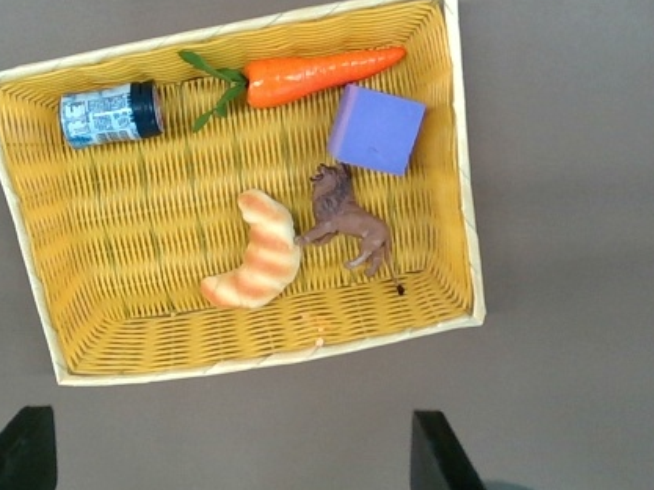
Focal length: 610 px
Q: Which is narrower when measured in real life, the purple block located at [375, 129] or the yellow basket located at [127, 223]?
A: purple block
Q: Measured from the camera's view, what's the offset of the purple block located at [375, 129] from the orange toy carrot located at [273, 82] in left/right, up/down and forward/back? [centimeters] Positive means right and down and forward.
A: 8.3, 4.1, -1.6
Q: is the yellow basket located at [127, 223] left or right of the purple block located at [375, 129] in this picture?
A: left
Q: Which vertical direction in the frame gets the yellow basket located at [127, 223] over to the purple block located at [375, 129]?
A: up
